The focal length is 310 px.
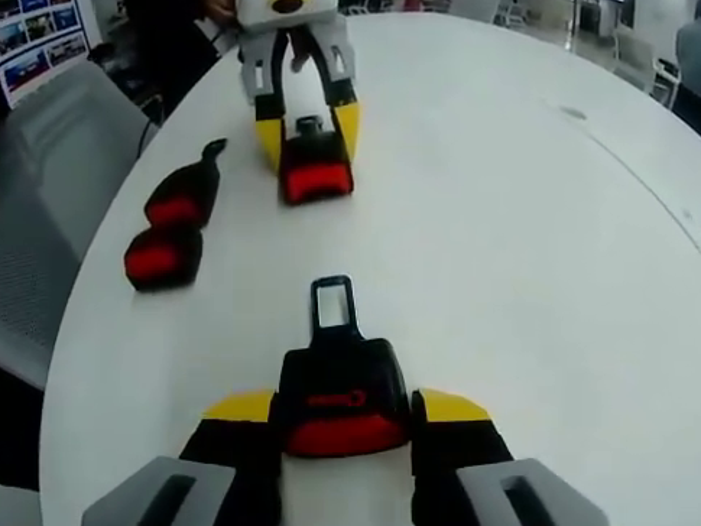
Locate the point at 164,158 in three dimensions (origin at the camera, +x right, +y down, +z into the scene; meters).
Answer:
(-0.239, -0.136, 0.326)

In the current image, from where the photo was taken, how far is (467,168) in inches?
9.14

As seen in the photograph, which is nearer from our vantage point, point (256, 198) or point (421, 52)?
point (256, 198)

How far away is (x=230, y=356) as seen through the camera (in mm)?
147

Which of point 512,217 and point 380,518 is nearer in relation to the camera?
point 380,518

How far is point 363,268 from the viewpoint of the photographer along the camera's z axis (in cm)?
17.6

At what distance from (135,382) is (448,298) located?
0.186 metres

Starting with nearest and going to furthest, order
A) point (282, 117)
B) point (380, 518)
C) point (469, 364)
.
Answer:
point (380, 518) < point (469, 364) < point (282, 117)

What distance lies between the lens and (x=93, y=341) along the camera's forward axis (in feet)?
0.511

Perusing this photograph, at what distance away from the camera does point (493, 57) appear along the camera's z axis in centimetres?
52.9

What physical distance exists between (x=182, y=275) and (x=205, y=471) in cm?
14.3

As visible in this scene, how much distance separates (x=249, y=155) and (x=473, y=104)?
27.4cm

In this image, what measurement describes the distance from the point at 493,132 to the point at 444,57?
0.374 metres

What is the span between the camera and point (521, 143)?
0.846ft

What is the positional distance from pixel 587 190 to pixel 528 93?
26.3 cm

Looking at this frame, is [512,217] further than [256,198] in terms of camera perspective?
No

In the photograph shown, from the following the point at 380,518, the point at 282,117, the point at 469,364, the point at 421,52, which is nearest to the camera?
the point at 380,518

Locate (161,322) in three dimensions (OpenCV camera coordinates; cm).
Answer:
(-11.8, 3.8, 16.3)

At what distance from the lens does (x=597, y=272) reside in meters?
0.153

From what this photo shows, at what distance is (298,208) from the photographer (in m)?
0.218

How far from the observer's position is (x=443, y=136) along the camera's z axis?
27.1 centimetres

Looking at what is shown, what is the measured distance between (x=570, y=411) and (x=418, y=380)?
8.1cm

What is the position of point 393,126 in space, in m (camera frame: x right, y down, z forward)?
(0.046, -0.140, 0.292)
